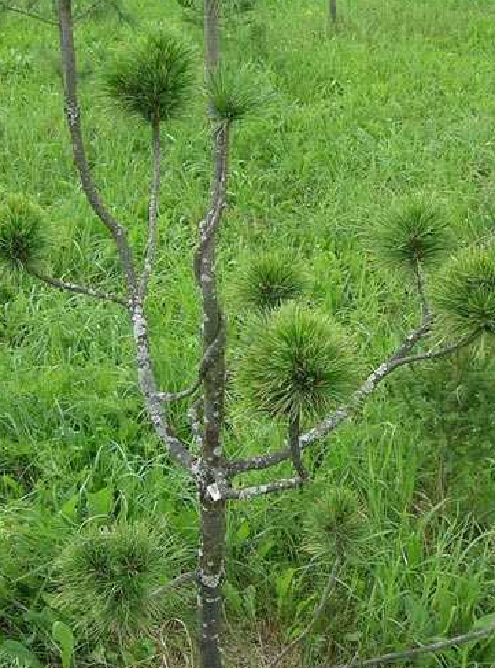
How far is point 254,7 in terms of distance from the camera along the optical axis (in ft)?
23.0

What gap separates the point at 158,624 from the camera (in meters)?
2.58

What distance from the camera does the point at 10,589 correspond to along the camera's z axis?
2.65 m

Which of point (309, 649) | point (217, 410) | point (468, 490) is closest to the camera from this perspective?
point (217, 410)

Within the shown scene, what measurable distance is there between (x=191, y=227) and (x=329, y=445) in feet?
6.75

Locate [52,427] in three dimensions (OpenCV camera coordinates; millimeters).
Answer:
(-719, 343, 3332)

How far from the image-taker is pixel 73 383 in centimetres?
348

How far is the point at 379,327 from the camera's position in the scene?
373cm

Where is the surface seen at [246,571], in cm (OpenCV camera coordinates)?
(0, 72, 273)

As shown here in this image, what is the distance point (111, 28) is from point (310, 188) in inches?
177

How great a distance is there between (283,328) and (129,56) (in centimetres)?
64

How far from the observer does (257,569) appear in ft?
8.84

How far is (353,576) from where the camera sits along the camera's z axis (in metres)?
2.63

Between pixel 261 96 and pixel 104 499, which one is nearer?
pixel 261 96

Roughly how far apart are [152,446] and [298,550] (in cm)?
68

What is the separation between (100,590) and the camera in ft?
6.18

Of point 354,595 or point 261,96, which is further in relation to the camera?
point 354,595

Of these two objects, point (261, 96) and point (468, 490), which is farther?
point (468, 490)

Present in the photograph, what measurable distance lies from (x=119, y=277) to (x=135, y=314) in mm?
2500

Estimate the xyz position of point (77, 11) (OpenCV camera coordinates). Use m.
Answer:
(-0.35, -0.67, 1.83)

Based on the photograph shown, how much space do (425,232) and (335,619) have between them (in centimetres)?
123

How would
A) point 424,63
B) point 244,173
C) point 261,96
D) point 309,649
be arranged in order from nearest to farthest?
1. point 261,96
2. point 309,649
3. point 244,173
4. point 424,63

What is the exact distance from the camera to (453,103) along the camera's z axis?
684 centimetres
